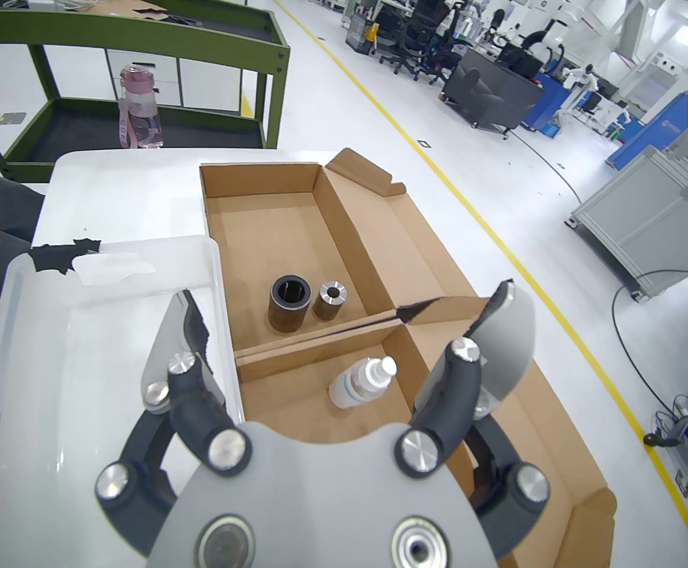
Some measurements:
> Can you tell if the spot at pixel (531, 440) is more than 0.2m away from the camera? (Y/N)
Y
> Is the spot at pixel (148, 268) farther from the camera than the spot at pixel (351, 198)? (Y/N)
N
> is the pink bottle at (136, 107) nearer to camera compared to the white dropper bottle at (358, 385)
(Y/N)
N
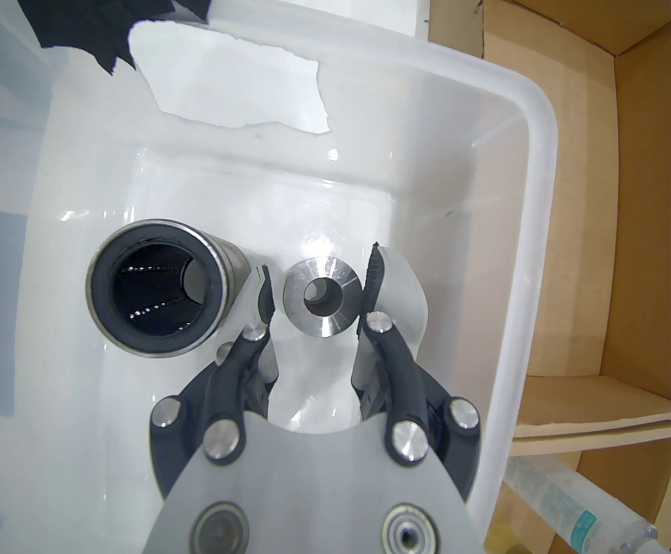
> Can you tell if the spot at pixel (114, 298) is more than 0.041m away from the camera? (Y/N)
Y
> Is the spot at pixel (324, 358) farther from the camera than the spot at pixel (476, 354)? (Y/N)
Y
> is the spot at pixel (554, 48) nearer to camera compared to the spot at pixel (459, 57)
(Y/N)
N
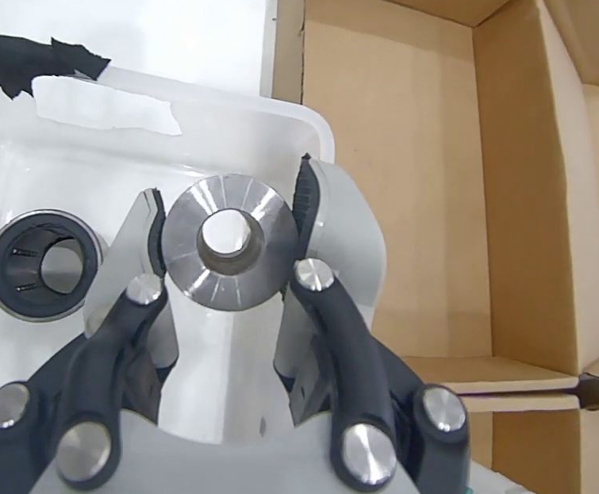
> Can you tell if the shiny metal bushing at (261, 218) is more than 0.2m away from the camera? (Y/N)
N
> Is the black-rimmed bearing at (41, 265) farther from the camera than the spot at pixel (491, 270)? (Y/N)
N
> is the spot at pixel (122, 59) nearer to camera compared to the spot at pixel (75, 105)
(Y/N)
N
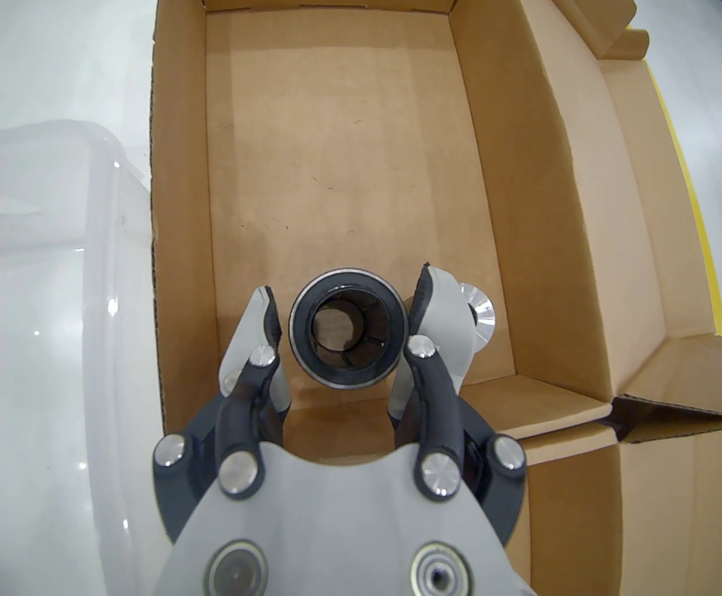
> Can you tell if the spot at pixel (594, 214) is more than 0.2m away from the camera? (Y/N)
N
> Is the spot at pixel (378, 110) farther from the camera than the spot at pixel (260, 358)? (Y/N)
Y
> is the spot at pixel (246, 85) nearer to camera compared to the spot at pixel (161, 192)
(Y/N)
N
